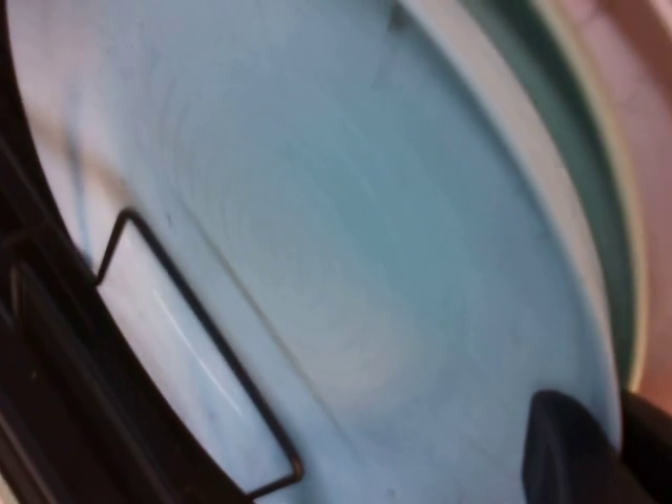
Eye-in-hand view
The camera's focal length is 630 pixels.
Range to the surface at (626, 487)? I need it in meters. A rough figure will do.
approximately 0.08 meters
